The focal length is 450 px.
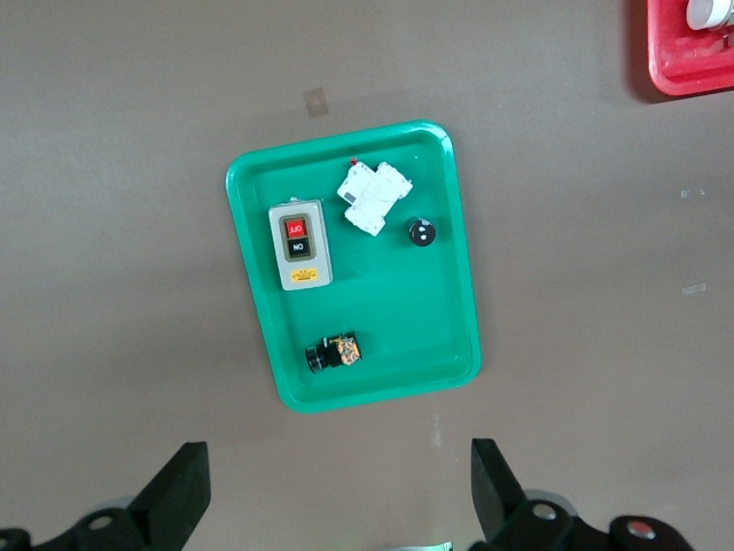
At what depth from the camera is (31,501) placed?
0.63m

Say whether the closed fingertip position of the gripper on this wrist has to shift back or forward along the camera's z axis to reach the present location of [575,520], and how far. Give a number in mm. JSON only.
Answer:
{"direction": "back", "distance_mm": 61}

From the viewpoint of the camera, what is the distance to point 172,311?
569 mm

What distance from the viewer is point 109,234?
0.54 m

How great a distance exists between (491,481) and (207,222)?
49.8cm

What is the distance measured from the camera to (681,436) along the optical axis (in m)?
0.63

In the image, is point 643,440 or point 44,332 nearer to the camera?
point 44,332

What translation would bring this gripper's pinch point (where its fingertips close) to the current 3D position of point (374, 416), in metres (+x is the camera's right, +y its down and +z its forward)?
(0.016, 0.124, 0.447)

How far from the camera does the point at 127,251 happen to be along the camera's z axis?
0.55 metres

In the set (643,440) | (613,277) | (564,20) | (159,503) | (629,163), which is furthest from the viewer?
(643,440)

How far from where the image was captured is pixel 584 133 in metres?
0.53

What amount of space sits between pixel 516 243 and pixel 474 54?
0.23 metres

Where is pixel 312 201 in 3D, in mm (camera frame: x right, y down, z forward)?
(-66, -90, 506)

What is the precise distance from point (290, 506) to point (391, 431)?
191mm

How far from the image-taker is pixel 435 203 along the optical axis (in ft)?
1.78

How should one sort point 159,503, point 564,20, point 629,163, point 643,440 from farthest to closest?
point 643,440 > point 629,163 > point 564,20 > point 159,503

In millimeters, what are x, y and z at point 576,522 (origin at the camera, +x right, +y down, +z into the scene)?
(47, 56, 102)

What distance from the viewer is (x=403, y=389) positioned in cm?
57.5

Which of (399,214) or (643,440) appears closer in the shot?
(399,214)

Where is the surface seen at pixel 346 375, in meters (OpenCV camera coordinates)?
(-0.031, 0.127, 0.590)

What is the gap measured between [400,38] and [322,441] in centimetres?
52.2

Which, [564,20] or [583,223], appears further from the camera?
[583,223]

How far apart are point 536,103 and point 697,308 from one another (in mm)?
348

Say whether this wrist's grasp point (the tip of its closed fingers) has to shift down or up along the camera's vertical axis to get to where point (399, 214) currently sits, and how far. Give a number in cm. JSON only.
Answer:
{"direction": "up", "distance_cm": 14.3}

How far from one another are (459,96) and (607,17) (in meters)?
0.18

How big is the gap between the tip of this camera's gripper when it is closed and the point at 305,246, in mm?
357

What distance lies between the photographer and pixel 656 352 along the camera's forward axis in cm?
59.8
